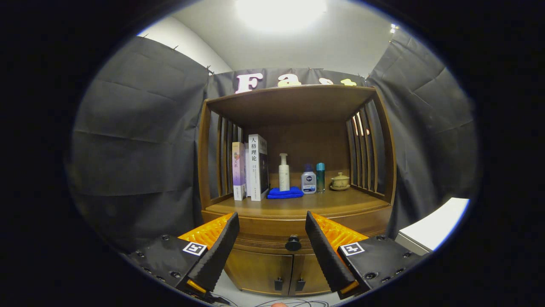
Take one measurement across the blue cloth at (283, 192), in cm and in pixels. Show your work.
Physical span ≈ 12.1 cm
Endpoints: (268, 194), (302, 191)
Apparent span = √((302 - 268)² + (194 - 191)²) = 34 px
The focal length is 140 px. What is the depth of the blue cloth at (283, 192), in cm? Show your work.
Distance = focal length × physical span / apparent span = 140 × 12.1 / 34 = 49.8 cm
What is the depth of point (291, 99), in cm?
40.8
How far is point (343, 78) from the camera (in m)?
1.268
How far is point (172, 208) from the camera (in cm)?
62.4
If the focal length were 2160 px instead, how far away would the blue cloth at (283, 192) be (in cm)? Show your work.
Distance = focal length × physical span / apparent span = 2160 × 12.1 / 34 = 768.7 cm
